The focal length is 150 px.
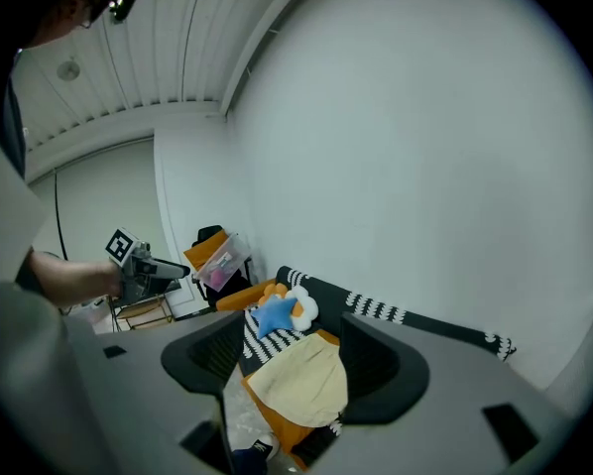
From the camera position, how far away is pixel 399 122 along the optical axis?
0.419 meters

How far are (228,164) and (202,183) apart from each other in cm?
45.3

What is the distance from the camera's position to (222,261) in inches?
54.95

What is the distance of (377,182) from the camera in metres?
0.571

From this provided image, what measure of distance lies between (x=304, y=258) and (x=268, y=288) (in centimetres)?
47.6

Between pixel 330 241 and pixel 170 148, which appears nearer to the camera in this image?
pixel 330 241

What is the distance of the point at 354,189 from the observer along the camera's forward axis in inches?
26.43

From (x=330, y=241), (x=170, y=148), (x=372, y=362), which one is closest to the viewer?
(x=372, y=362)

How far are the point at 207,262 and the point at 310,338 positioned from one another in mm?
1136

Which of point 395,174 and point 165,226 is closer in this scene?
point 395,174

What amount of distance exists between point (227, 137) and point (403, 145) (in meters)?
2.250

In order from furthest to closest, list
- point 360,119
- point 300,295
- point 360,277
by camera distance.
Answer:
point 300,295 → point 360,277 → point 360,119

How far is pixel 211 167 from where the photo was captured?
1.722 meters

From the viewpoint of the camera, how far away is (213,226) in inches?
67.10

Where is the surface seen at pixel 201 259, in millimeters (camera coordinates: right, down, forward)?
(-1035, 236, 1451)

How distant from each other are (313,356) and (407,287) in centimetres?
51.8

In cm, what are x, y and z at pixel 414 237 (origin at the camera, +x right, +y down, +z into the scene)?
(45.7, -0.1, 49.0)

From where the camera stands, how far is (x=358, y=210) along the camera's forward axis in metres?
0.678

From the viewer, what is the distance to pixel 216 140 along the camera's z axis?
1.730m

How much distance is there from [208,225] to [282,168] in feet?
4.101

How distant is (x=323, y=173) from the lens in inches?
31.39

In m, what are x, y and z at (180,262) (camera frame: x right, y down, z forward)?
(-1.431, 0.303, 1.552)
